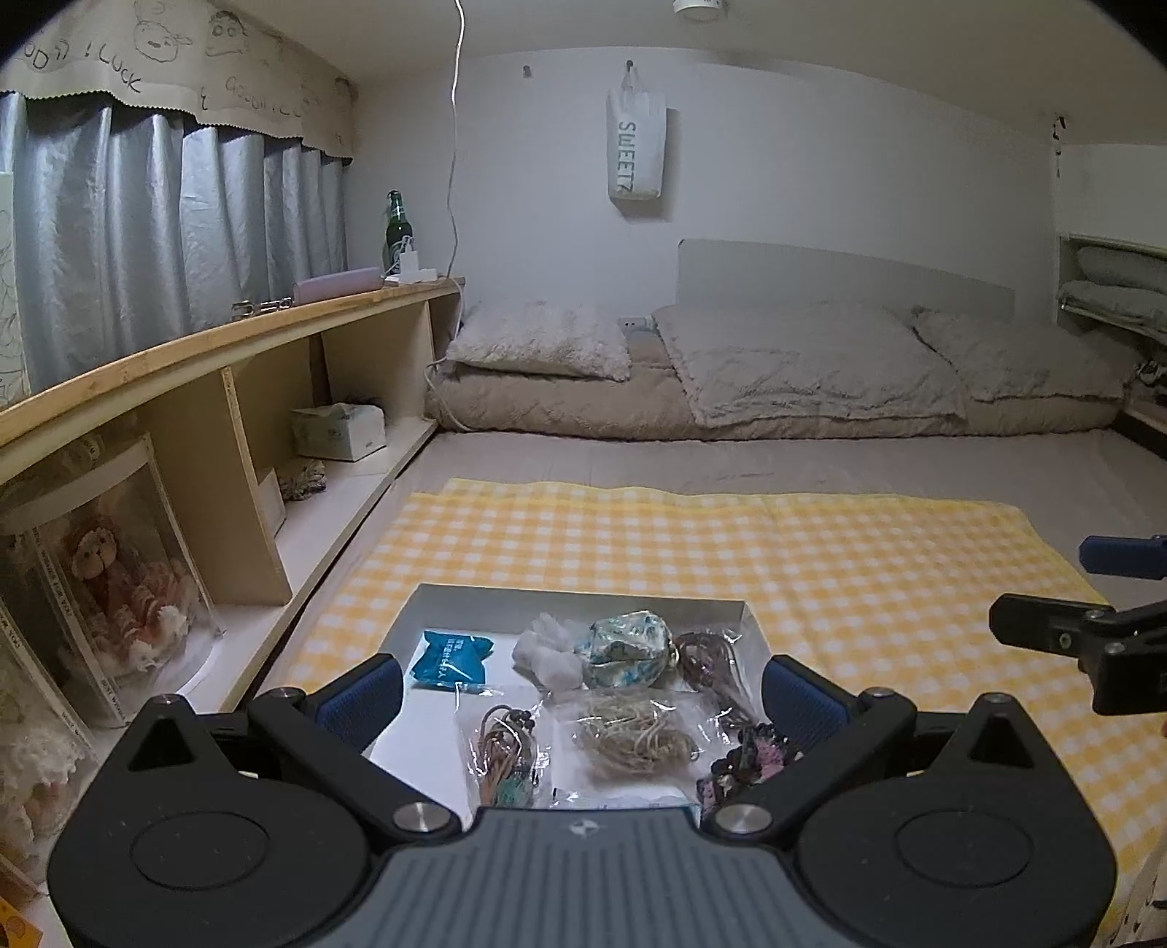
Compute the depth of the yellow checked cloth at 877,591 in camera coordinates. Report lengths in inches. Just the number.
23
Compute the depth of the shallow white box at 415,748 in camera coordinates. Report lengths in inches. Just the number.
15
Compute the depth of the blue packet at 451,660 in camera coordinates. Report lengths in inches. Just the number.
18
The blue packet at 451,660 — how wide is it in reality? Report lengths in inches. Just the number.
2
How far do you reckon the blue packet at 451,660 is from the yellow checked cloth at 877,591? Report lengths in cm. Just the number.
48
